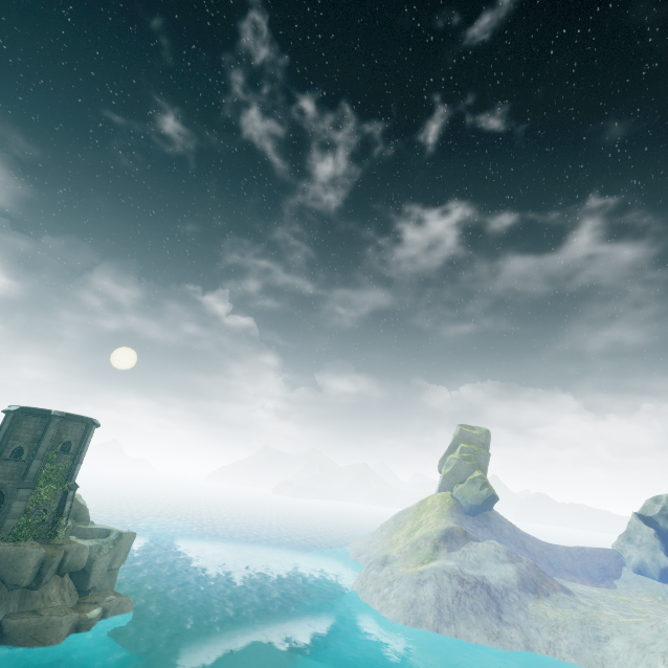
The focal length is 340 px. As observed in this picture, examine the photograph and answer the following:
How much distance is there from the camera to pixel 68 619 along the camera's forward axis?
923 inches

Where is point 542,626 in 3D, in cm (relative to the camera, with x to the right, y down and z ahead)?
(1966, 2763, 3131)

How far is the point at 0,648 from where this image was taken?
21.3 meters

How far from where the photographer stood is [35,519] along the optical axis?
26.3 m

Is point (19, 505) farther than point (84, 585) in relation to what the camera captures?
No

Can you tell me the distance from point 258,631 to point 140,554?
4750cm

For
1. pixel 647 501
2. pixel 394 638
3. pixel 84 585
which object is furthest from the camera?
pixel 647 501

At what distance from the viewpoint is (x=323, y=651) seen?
31.4 m

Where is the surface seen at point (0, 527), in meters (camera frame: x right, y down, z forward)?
(-24.90, 14.56, 25.01)

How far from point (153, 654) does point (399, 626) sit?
3034 cm

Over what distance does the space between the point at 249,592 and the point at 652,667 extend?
55158mm

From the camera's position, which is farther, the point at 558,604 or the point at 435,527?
the point at 435,527

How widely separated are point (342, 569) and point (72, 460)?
151 feet

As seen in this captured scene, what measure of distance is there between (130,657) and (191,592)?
3055 cm

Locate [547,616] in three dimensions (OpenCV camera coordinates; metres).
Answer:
(20.73, 27.55, 32.38)

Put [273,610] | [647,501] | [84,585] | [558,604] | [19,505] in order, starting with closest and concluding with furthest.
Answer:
[19,505], [84,585], [558,604], [273,610], [647,501]

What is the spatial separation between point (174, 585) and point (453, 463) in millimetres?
54032

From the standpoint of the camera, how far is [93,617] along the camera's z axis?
2475 cm

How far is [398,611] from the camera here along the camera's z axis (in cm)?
3349

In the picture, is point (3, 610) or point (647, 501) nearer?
point (3, 610)

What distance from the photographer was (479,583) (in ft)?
116

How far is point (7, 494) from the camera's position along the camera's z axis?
84.5 ft

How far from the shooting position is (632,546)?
155 ft
